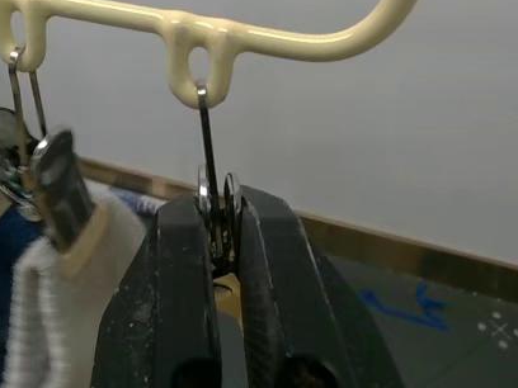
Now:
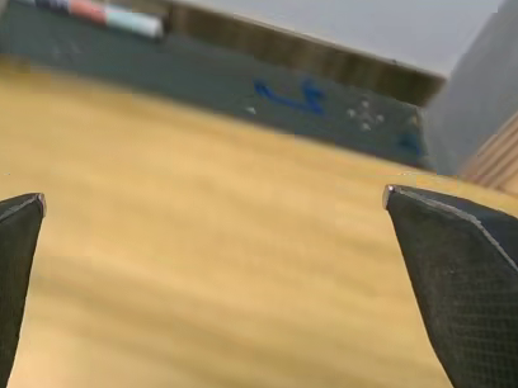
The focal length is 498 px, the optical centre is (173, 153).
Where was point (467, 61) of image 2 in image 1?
out of view
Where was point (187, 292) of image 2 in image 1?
out of view
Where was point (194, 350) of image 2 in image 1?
out of view
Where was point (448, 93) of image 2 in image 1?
out of view
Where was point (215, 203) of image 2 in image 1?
out of view
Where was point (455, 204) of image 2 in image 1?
on the gripper
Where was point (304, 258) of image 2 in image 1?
out of view
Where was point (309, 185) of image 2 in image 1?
out of view
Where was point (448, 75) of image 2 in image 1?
out of view
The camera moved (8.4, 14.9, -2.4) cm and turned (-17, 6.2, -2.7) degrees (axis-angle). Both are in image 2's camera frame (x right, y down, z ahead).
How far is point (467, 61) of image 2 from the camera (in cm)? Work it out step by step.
Match in image 1: out of view, so can't triangulate
Depth by eye ≈ 90.9 cm
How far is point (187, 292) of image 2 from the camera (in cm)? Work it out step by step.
Match in image 1: out of view, so can't triangulate
Depth by eye ≈ 23.1 cm
